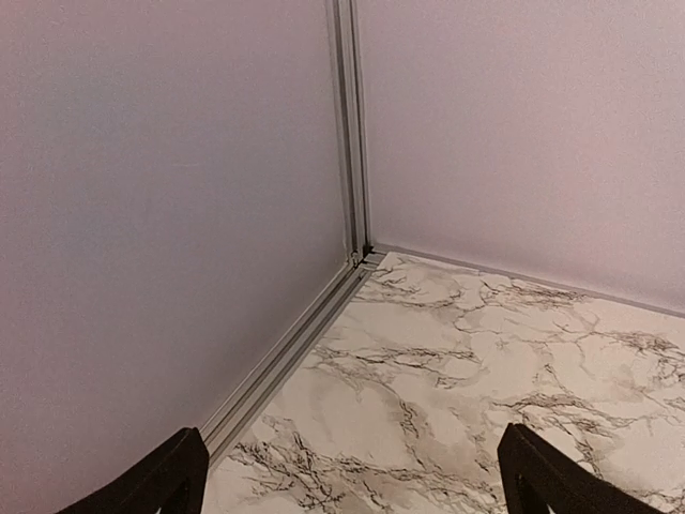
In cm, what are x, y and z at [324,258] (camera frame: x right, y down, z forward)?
(-3.5, -0.9, 52.8)

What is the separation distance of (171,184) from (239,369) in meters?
0.226

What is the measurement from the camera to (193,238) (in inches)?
11.92

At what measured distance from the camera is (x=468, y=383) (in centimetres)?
33.4

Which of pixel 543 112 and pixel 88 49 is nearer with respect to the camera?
pixel 88 49

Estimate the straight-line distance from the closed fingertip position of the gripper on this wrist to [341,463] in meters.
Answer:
0.218

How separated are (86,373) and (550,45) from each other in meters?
0.559

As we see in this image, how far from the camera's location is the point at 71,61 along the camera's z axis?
0.162 metres

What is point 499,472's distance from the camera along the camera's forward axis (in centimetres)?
25.1

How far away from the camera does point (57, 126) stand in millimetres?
169

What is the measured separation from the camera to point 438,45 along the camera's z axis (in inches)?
15.13

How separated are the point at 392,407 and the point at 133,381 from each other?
0.236 m

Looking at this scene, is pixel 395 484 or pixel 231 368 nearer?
pixel 395 484

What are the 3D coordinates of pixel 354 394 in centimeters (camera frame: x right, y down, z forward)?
(0.6, 12.6, 33.7)

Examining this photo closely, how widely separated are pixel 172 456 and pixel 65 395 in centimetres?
21.9

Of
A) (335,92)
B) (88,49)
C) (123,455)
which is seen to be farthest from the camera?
(335,92)

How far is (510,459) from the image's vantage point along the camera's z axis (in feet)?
0.279

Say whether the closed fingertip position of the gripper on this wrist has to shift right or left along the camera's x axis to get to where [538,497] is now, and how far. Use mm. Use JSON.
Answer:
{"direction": "right", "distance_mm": 49}

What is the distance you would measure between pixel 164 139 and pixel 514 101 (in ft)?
1.259

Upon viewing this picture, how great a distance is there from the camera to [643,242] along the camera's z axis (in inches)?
14.68

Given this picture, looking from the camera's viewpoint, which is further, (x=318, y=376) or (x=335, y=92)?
(x=335, y=92)

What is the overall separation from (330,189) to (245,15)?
0.268 meters

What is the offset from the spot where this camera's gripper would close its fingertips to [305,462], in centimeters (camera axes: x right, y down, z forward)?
(-3.9, 11.7, 18.6)

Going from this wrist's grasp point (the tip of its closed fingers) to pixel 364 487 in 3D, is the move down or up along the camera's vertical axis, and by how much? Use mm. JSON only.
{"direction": "down", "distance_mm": 128}

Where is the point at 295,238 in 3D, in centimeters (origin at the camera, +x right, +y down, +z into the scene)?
(-6.7, -3.3, 45.3)

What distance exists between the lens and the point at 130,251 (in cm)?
24.5

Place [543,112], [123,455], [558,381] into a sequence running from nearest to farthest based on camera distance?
[123,455]
[558,381]
[543,112]
